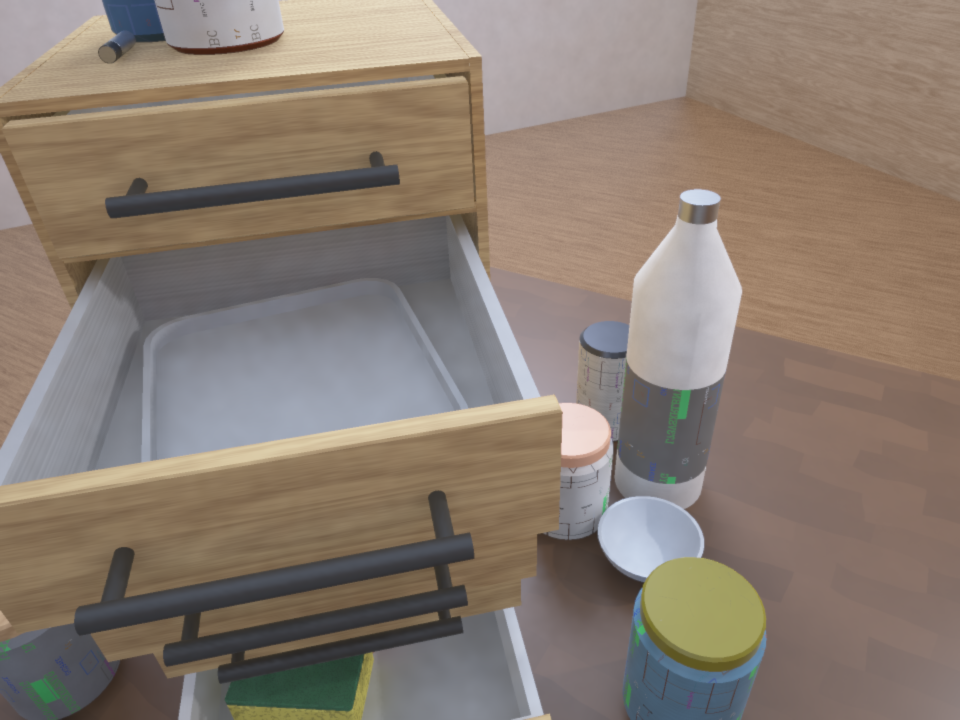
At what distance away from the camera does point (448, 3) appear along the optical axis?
3588 mm

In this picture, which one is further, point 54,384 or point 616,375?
point 616,375

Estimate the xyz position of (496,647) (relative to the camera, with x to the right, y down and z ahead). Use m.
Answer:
(0.013, 0.235, 0.573)

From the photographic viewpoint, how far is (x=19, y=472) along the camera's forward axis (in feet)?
1.014

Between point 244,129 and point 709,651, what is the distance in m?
0.415

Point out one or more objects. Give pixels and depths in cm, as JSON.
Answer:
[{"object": "battery", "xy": [116, 47], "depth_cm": 42.6}, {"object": "jar", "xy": [693, 643], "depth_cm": 44.4}]

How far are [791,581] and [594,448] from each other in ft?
0.700

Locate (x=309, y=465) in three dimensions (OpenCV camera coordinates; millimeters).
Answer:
(-69, 43, 285)

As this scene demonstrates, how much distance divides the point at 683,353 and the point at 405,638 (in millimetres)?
312

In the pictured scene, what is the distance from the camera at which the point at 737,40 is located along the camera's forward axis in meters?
3.981

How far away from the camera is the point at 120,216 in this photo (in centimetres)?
36.5

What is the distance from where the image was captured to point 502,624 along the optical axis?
0.554 metres

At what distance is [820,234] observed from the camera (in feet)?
9.481

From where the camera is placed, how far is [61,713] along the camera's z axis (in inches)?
21.34

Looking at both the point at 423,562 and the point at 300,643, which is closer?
the point at 423,562

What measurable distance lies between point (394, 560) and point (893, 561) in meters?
0.552

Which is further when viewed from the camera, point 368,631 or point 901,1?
point 901,1

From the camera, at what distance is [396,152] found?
1.344ft
